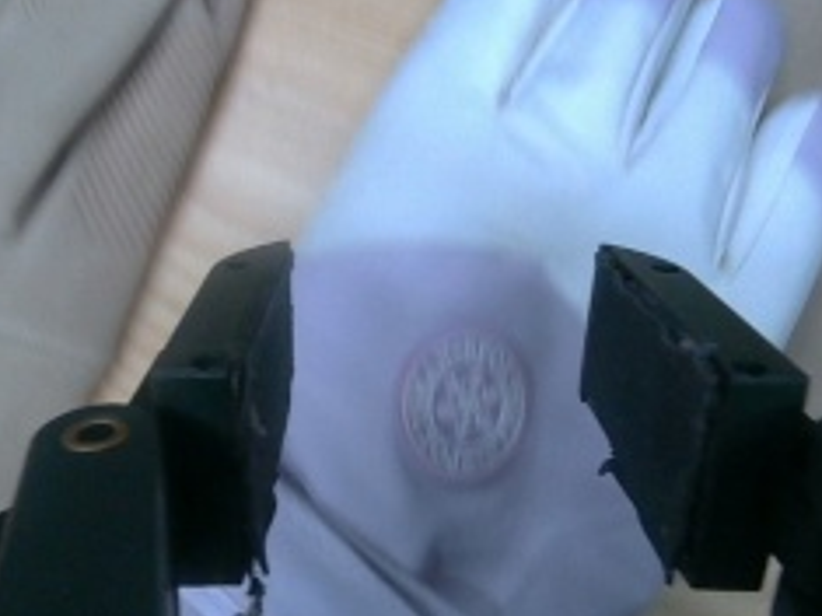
How much distance separates the camera from the white glove @ (x=561, y=141) (centimetres)? Round it. Say it as you would aloud.
sixteen centimetres
What's the camera's distance to the round badge (centimetres)? Round it. Say it as you would aloud.
fifteen centimetres
Would a ruler show the round badge as wider than 1 centimetre? Reply YES or NO.
YES
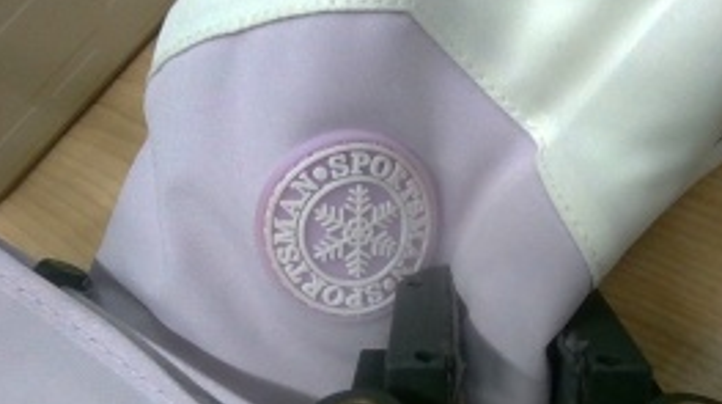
How much distance separates the camera from the round snowflake badge (centimetres)? Round it. Say it as you would aloud.
nine centimetres
Would a ruler show the round snowflake badge as wider than 1.2 centimetres? Reply YES or NO.
YES
